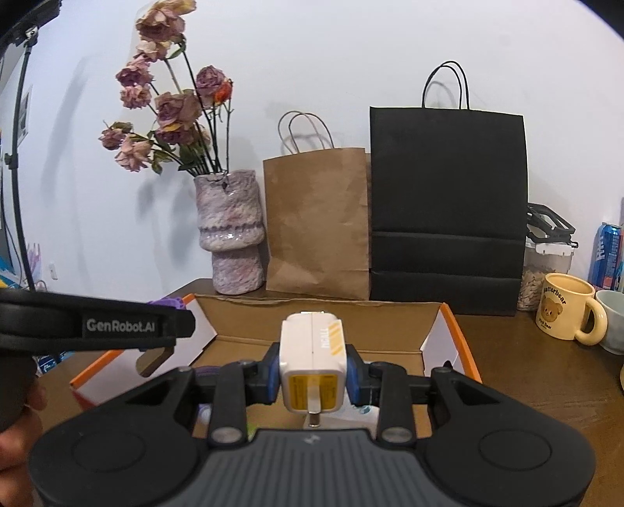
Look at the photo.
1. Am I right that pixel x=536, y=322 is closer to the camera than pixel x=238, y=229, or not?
Yes
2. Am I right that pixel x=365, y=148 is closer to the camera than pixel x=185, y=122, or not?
No
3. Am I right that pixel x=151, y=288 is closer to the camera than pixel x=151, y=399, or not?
No
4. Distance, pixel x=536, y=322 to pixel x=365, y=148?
445 mm
